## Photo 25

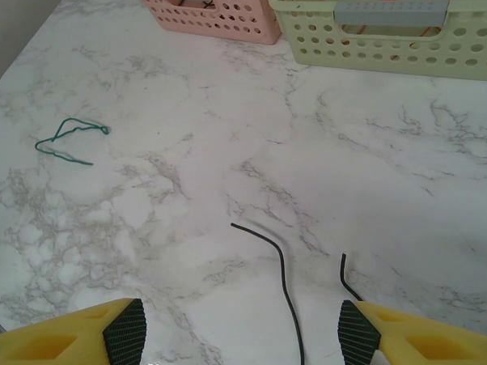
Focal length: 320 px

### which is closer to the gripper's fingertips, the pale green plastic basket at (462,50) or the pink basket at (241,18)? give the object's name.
pale green plastic basket

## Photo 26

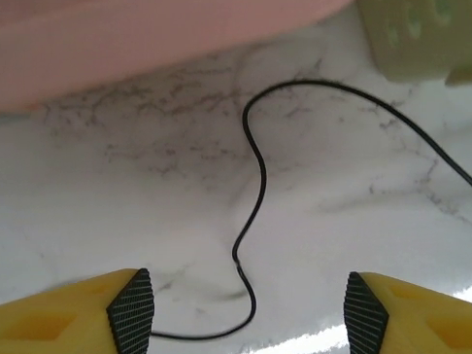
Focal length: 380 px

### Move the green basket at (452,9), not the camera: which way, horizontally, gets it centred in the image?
left

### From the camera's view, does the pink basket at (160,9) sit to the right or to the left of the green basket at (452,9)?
left

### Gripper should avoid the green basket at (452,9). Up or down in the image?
down

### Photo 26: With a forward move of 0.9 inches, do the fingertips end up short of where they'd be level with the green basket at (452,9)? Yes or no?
No.

